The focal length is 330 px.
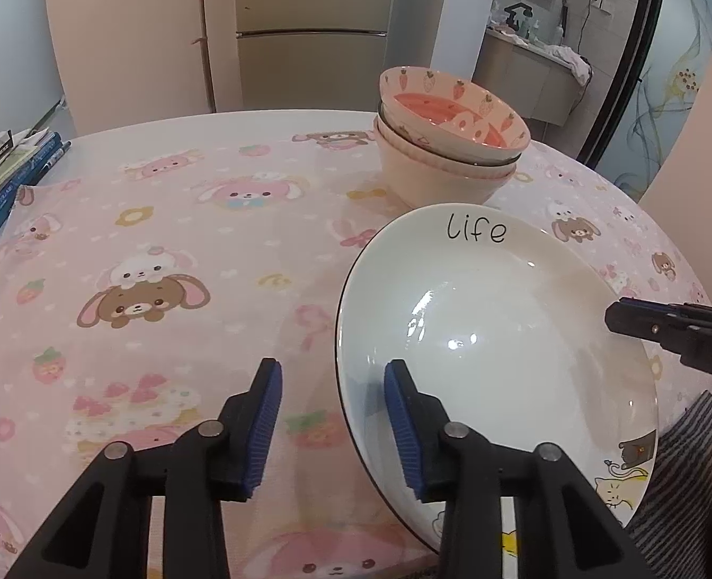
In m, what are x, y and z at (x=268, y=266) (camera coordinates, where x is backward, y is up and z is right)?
(-0.208, 0.015, -0.057)

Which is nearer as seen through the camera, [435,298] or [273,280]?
[435,298]

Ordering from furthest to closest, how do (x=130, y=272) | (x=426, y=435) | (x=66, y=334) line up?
(x=130, y=272) > (x=66, y=334) > (x=426, y=435)

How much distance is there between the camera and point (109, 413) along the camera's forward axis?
13.1cm

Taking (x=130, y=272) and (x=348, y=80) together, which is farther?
(x=348, y=80)

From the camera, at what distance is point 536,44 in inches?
51.86

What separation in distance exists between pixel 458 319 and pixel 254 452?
0.136 m

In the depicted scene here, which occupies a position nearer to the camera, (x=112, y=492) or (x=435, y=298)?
(x=112, y=492)

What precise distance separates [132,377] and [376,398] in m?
0.135

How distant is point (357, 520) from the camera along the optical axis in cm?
12.7

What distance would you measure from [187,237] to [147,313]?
6.7 cm

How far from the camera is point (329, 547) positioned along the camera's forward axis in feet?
0.384

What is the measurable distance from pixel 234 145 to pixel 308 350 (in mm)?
237

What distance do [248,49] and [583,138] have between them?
196.1cm

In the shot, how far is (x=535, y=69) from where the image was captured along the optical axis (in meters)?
1.150

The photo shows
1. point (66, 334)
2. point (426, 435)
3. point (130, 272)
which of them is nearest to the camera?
point (426, 435)

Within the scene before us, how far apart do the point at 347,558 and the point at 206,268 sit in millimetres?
191

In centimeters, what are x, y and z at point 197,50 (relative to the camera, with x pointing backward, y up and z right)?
(-99.5, 103.6, -66.0)

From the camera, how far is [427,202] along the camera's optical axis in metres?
0.231

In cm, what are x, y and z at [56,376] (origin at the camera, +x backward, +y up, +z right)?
(-13.2, -5.6, -18.4)

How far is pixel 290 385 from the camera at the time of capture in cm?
16.3

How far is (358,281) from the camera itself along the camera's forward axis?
14.1cm

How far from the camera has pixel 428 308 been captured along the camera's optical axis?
0.571 feet
